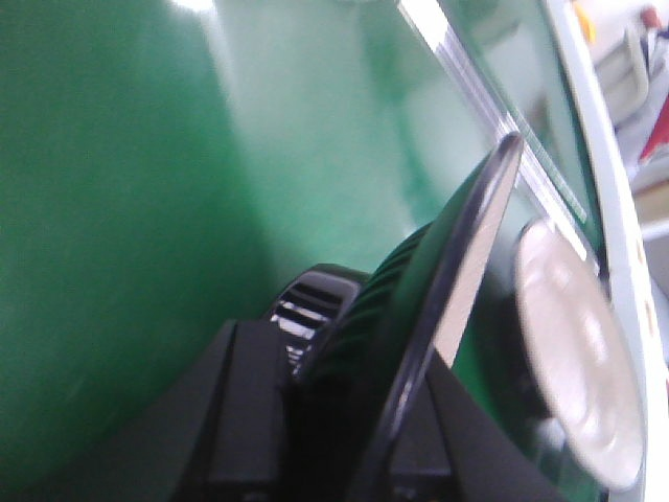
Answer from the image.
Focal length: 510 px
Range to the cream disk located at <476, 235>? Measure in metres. Its depth is about 0.097 metres.
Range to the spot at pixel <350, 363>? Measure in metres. Its depth is about 0.089 metres.
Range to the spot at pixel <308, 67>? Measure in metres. Its depth is about 0.359 metres.
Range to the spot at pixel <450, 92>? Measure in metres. Its depth is about 0.540 metres.
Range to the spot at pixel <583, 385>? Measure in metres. Its depth is about 0.456 metres.
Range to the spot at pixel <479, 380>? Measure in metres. Its depth is about 0.384 metres.
